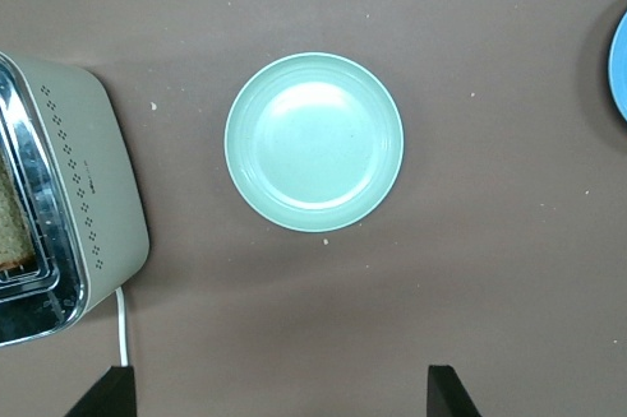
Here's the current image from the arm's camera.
- Gripper needs to go left or right to reach the toaster?
a. right
b. left
- b. left
- left/right distance from the fingertips to the mint-green plate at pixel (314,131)
Report lengths in centimeters.
- 1.0 cm to the right
- Check the wrist cam and decide if the hand goes up or down to aim at the toaster.
a. up
b. down
- a. up
- What is the up/down distance the TCP must travel in the tool frame to align with the mint-green plate?
a. 9.2 cm down
b. 9.2 cm up
- b. 9.2 cm up
- How far must I push the gripper forward so the fingertips line up with the mint-green plate?
a. 40.7 cm
b. 201.3 cm
c. 118.2 cm
d. 69.4 cm
- a. 40.7 cm
